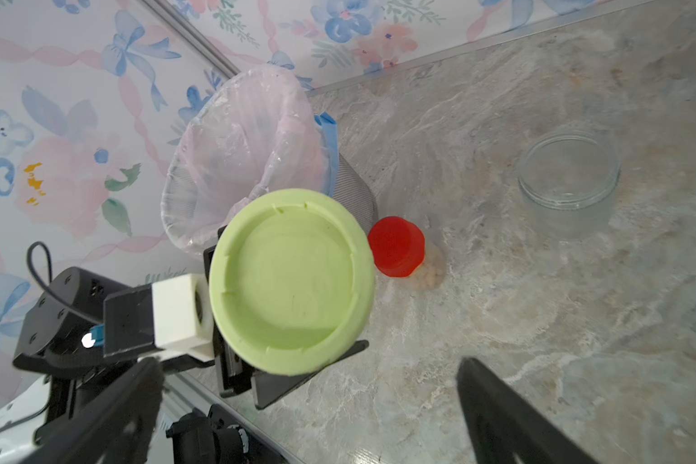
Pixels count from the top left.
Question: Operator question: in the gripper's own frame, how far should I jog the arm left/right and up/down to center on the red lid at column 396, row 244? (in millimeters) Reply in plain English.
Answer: In the gripper frame, pointing the fingers straight at the red lid at column 396, row 244 calls for a shift of 101 millimeters right and 130 millimeters down.

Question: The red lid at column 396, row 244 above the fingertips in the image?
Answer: Yes.

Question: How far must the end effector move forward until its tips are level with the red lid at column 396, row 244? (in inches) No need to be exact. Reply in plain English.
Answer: The forward offset of the red lid at column 396, row 244 from the gripper's fingertips along the gripper's pointing direction is 10 inches.

